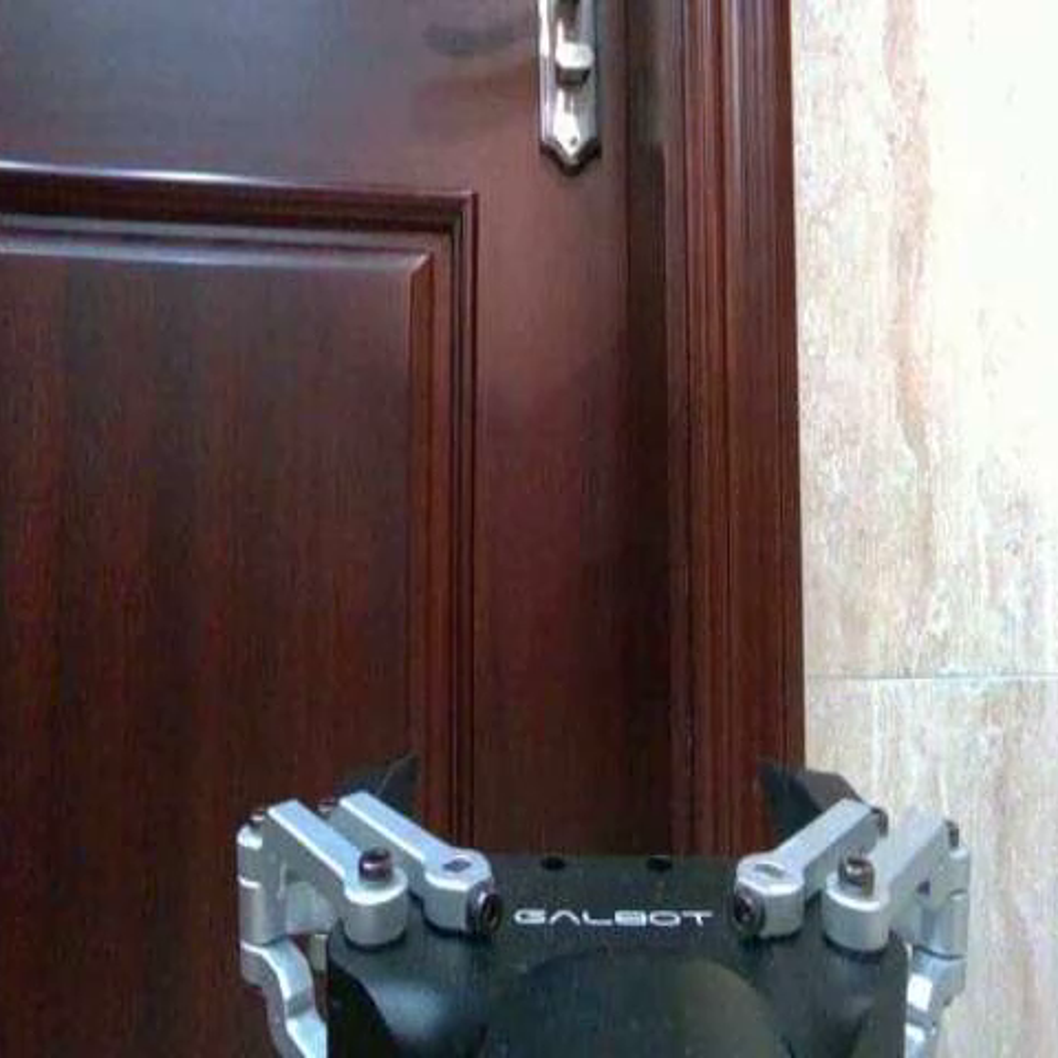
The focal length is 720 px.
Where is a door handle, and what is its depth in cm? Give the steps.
Position in the image: (560, 142)
Opposite edges: (540, 86), (595, 85)
Size in pixels = sqrt((595 - 540)**2 + (86 - 85)**2) = 55 px
Real size ~ 4.1 cm
Depth = focal length * real size / size in pixels = 720 * 4.1 / 55 = 53.7 cm
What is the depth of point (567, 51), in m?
0.527
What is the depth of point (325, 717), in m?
0.497
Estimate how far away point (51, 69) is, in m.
0.492
